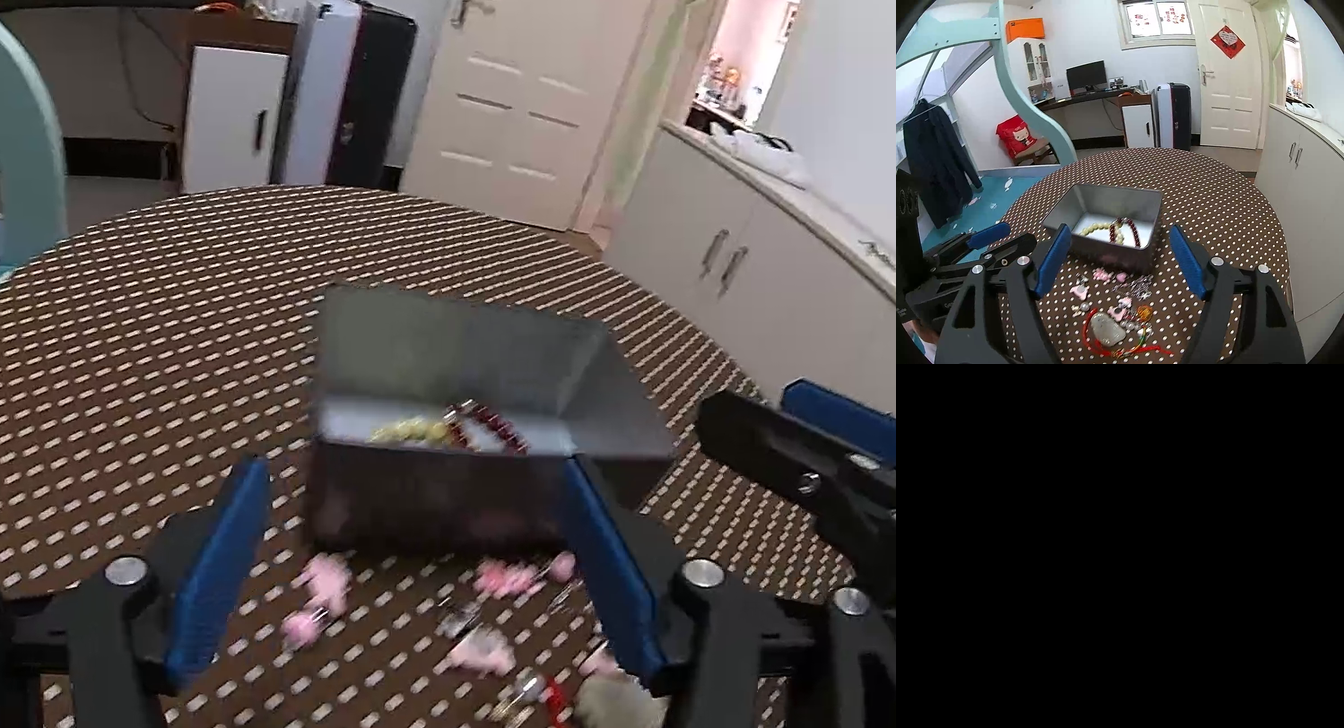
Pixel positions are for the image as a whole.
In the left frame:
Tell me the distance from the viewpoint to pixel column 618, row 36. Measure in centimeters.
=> 191.8 centimeters
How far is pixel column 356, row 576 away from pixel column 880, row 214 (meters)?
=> 1.507 meters
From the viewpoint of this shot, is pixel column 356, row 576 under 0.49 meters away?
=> Yes
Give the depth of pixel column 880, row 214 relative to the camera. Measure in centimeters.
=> 105.5 centimeters
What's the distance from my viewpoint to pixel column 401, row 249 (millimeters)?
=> 418 millimeters
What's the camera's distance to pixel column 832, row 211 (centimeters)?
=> 108.9 centimeters
